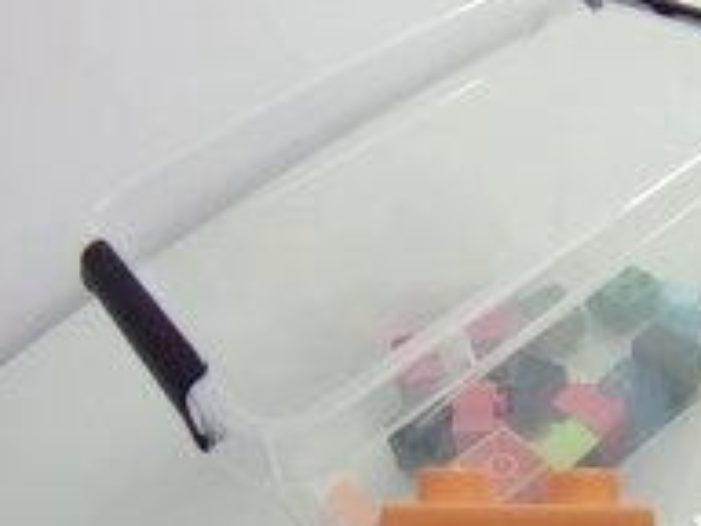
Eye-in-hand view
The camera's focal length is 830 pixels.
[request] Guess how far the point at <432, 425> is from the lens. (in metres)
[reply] That's 0.262 metres.
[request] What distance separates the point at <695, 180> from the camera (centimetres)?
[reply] That's 26.5 centimetres.
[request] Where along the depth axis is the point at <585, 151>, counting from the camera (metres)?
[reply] I'd estimate 0.454 metres.
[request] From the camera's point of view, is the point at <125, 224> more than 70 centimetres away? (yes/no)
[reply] No.
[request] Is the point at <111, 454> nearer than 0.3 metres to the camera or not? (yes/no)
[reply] No.
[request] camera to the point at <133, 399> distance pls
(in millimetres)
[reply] The camera is 519 millimetres from the point at <133, 399>.
